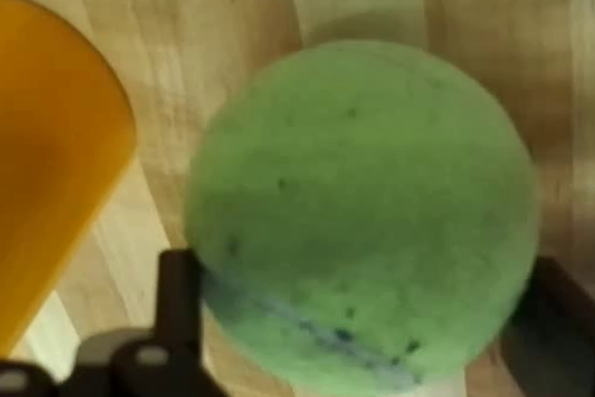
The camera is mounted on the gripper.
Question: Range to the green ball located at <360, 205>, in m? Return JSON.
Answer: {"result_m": 0.131}

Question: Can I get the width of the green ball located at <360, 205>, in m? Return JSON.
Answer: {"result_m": 0.056}

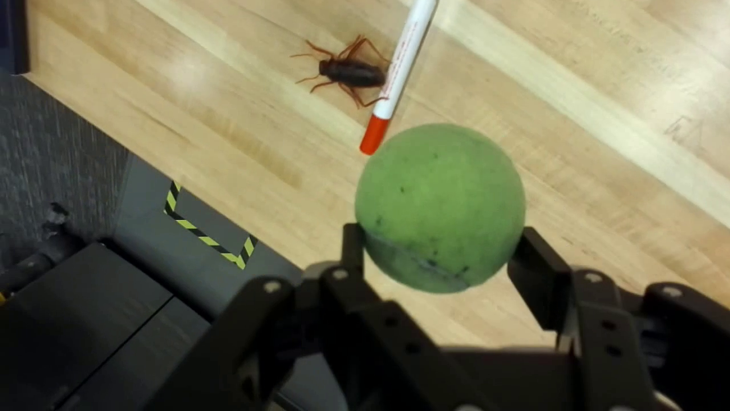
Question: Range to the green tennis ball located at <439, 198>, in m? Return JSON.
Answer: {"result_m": 0.136}

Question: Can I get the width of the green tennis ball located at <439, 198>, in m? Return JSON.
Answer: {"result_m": 0.057}

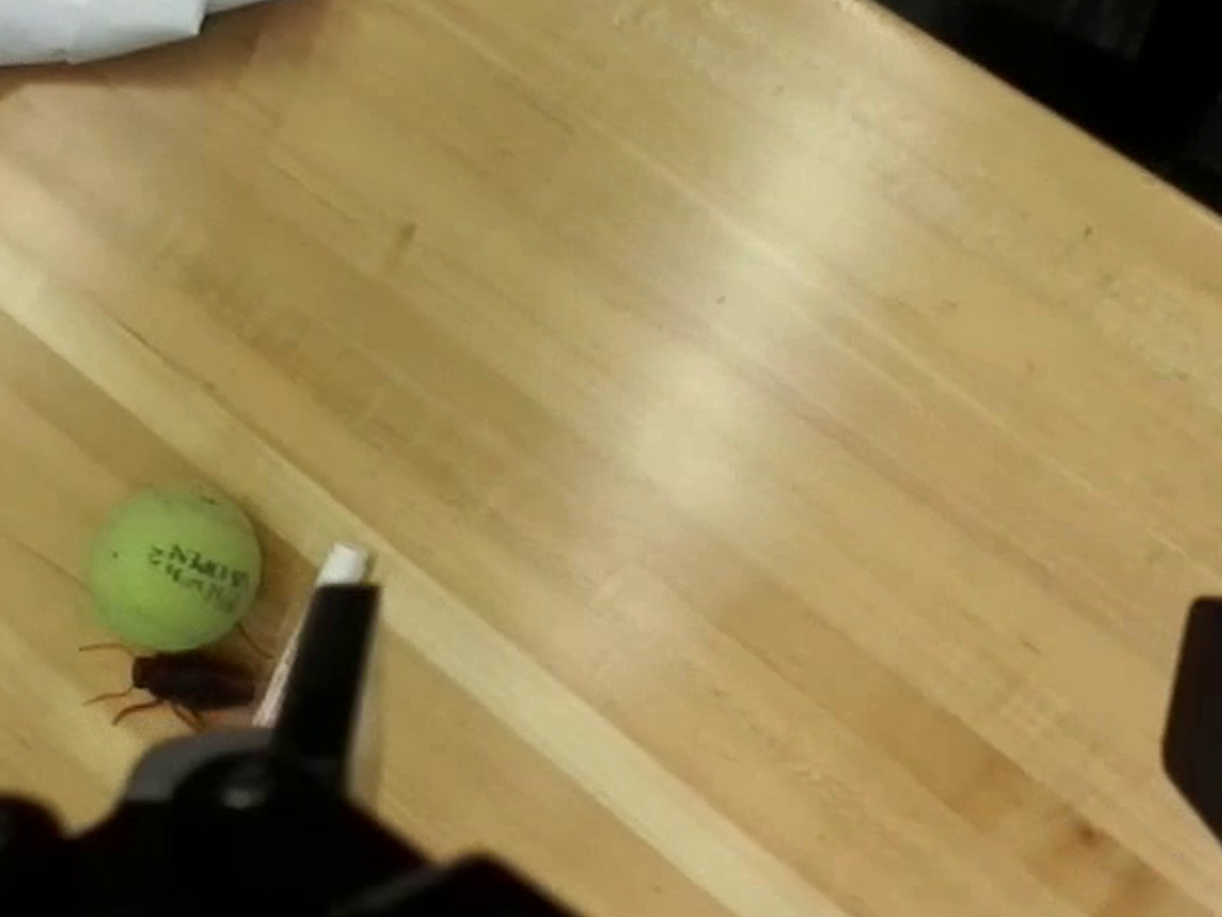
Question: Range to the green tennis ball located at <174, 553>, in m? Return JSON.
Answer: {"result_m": 0.514}

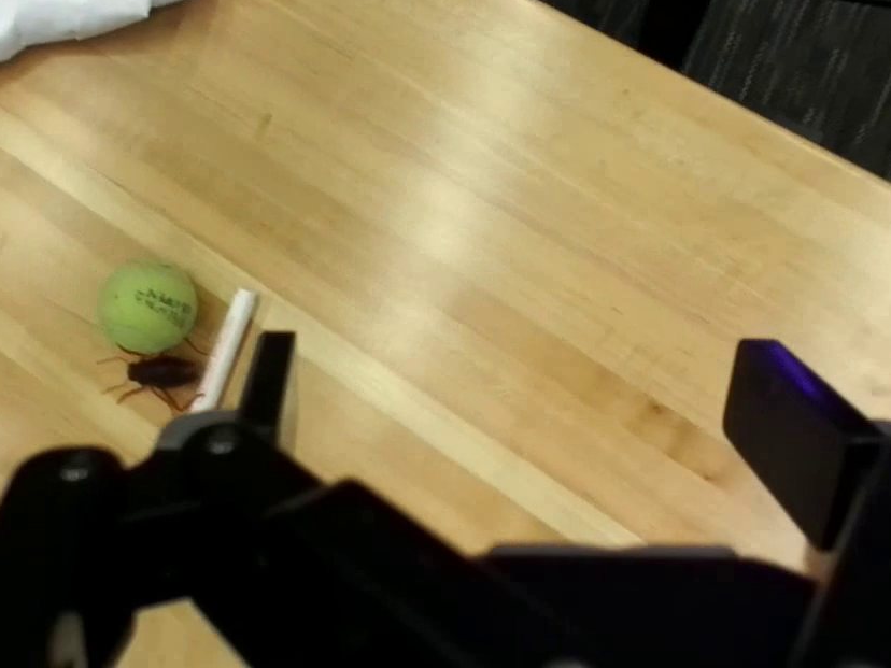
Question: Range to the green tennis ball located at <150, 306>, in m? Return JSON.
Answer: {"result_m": 0.506}

